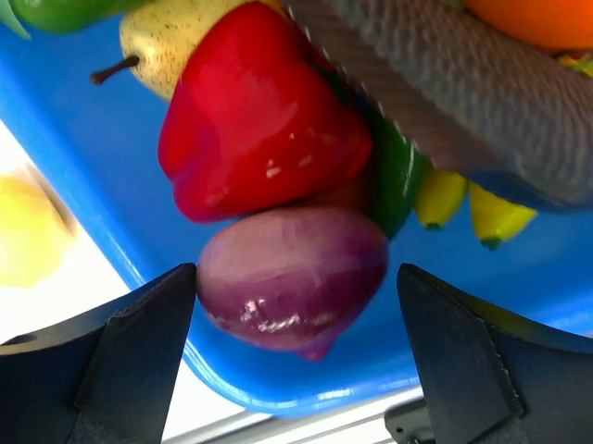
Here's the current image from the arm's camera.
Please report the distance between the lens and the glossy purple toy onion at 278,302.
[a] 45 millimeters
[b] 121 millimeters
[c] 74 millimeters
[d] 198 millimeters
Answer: [b]
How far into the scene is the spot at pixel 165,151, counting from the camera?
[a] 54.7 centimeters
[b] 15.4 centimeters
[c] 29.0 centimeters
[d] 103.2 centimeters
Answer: [b]
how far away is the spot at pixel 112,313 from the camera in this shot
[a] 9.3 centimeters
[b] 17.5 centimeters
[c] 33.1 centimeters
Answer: [a]
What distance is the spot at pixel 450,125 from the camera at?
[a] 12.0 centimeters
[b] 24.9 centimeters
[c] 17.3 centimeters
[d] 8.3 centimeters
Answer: [d]
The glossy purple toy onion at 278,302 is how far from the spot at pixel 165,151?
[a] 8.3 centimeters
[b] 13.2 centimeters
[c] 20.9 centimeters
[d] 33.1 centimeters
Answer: [a]
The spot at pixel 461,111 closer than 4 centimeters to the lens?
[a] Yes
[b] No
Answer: [b]
